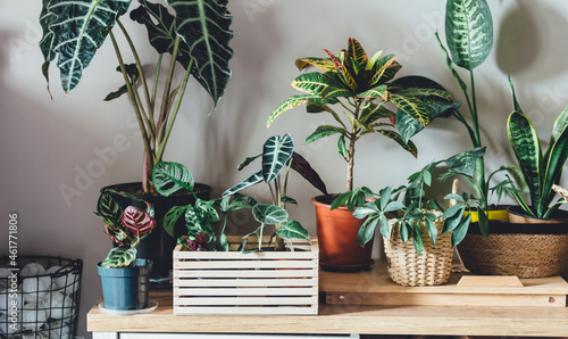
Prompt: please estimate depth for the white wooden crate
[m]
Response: 1.7

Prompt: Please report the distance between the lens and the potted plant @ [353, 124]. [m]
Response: 1.9

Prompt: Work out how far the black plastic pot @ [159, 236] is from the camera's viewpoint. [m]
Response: 1.8

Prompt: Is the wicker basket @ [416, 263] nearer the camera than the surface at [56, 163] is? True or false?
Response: true

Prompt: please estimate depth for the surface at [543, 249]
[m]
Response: 1.8

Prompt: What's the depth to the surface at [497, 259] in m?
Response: 1.8

